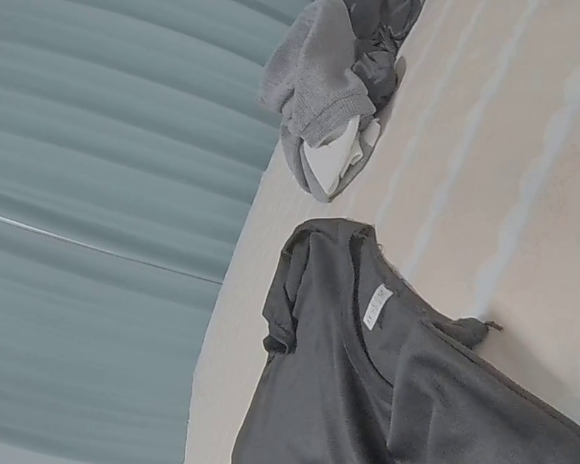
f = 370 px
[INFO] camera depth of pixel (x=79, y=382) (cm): 194.6
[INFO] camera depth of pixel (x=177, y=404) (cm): 207.4
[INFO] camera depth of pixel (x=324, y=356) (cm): 30.1
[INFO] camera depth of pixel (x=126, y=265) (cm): 176.3
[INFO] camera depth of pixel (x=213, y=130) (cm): 160.8
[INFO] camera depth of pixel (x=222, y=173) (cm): 167.3
